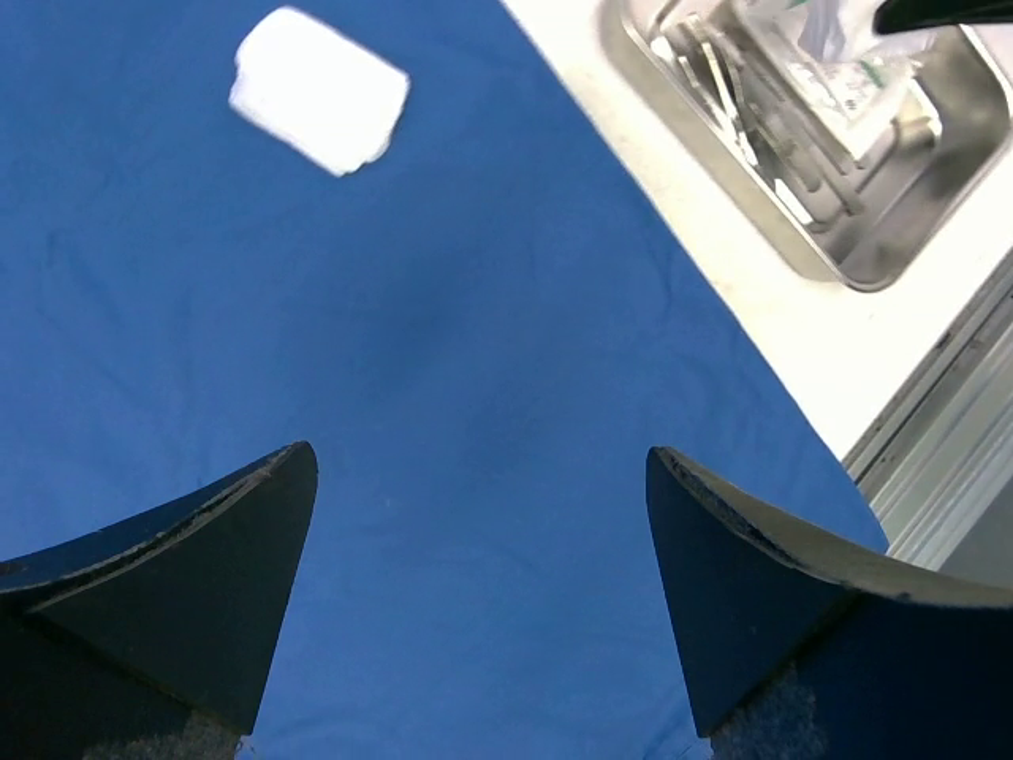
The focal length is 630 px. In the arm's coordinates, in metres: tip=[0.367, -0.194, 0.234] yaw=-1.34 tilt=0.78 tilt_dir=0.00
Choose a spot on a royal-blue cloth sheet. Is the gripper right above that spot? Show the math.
Royal-blue cloth sheet: at (472, 315)
Going straight down, the gripper lands at: (418, 369)
Error right in the picture ≈ 0.032 m
Error up in the picture ≈ 0.031 m
Picture right, in the arm's axes = (cos(yaw), sin(yaw)) = (cos(-1.34), sin(-1.34)) = (0.229, -0.973)
Picture up, in the arm's axes = (-sin(yaw), cos(yaw)) = (0.973, 0.229)
Move = error right * picture right + error up * picture up = 0.032 * (0.229, -0.973) + 0.031 * (0.973, 0.229) = (0.037, -0.024) m
New position = tip + move = (0.367, -0.194) + (0.037, -0.024) = (0.404, -0.218) m
Distance to move = sqrt(0.037^2 + (-0.024)^2) = 0.044 m
Lined up (within 0.02 m)? 0.044 >= 0.02, so no
